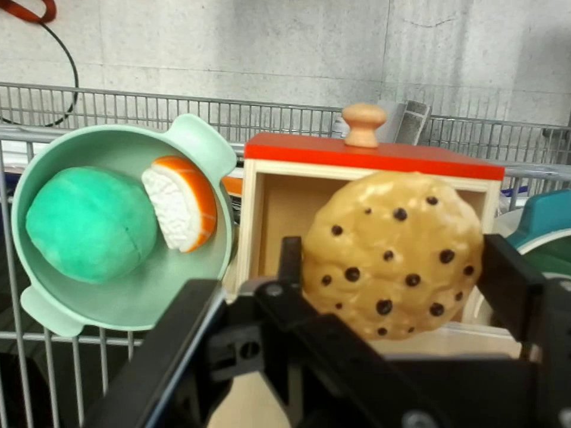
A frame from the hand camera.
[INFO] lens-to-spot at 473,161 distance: 192 mm
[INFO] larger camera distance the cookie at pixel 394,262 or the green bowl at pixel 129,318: The green bowl
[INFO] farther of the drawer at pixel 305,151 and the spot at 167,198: The spot at 167,198
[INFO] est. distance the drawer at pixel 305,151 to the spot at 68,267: 142 mm
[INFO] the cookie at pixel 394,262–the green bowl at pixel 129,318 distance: 178 mm
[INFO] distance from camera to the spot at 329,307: 161 mm
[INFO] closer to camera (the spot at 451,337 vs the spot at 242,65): The spot at 451,337
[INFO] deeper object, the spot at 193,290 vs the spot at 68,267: The spot at 68,267
